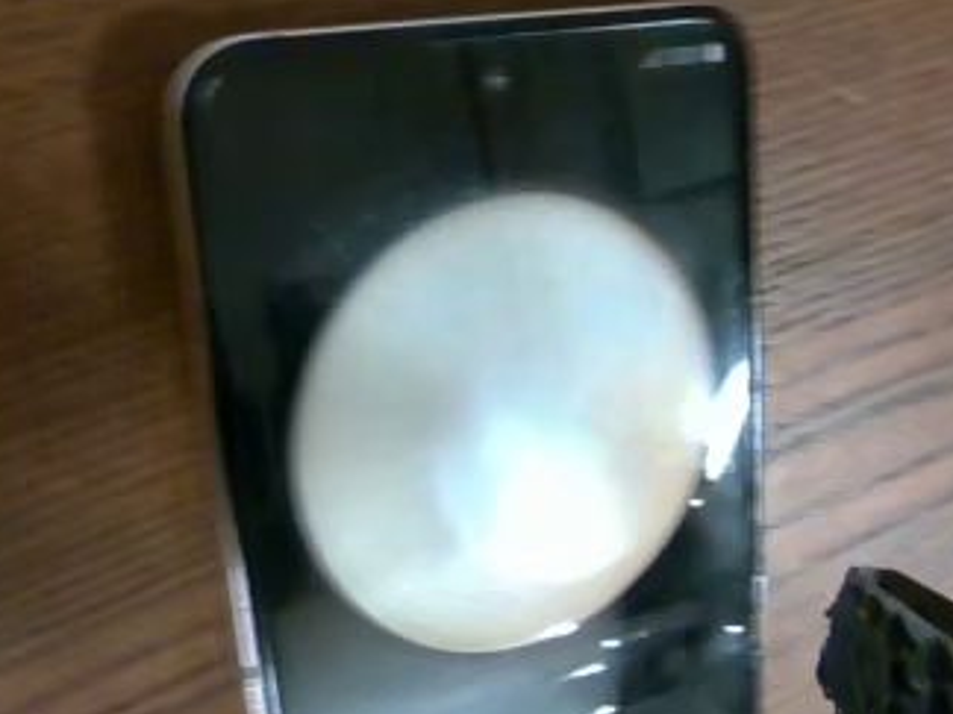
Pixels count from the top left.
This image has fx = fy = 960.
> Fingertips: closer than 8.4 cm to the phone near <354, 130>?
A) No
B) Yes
B
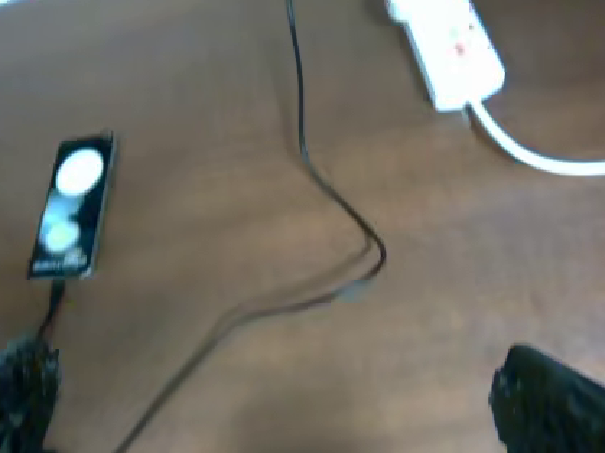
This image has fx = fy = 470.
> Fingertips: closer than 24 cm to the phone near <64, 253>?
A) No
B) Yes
A
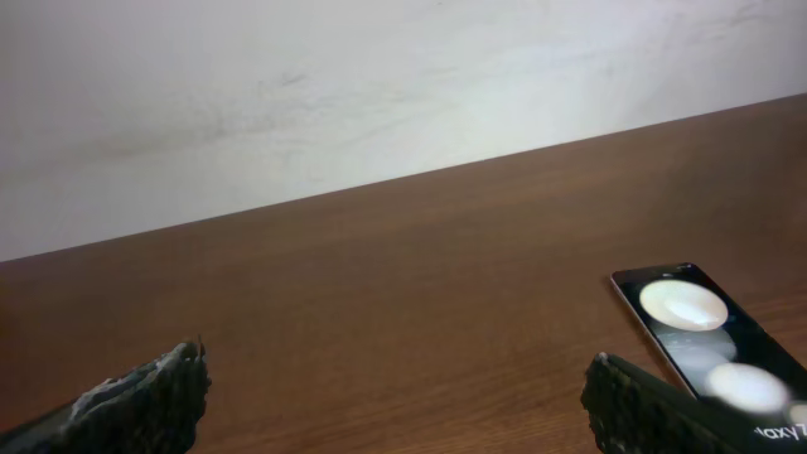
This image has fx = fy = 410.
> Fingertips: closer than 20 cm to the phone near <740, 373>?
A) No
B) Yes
A
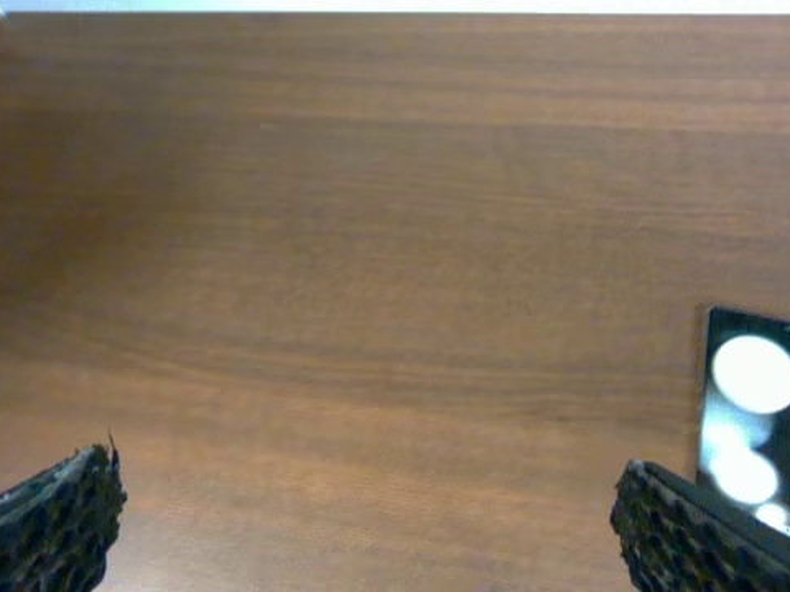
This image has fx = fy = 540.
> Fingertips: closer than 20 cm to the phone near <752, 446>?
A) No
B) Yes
A
